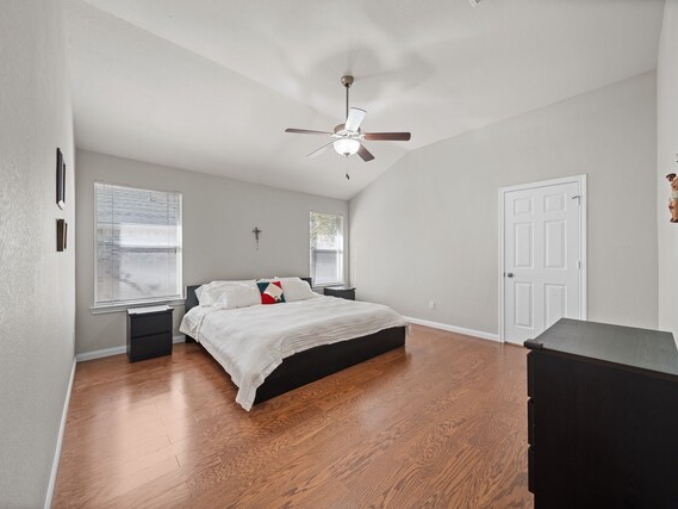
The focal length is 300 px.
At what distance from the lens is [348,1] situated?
7.04ft

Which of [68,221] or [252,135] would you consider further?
[252,135]

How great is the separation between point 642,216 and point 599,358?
2.75 m

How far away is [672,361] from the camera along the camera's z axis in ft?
3.85

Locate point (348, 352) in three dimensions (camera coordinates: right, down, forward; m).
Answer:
(0.11, 1.02, 3.16)

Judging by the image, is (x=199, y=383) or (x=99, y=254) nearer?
(x=199, y=383)

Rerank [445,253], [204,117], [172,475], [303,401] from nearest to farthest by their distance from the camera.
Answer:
[172,475], [303,401], [204,117], [445,253]

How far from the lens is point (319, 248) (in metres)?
5.97

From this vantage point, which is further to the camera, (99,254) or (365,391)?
(99,254)

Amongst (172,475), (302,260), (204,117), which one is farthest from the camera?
(302,260)

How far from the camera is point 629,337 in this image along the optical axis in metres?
1.49

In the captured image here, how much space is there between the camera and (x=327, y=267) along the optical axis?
20.1 ft

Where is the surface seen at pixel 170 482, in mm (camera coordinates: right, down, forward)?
(-907, 1235, 1662)

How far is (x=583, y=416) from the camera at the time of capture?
3.99ft

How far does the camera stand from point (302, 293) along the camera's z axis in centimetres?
469

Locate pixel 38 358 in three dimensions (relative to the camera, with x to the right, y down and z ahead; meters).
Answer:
(-1.20, 0.42, 1.24)

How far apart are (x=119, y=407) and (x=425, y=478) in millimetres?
2389

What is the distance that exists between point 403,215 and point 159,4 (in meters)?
4.06

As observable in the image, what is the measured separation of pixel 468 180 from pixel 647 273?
88.0 inches

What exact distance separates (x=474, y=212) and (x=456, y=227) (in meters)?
0.33

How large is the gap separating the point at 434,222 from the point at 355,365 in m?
2.67

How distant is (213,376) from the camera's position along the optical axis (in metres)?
3.08

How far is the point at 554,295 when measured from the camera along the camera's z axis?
3.56 m
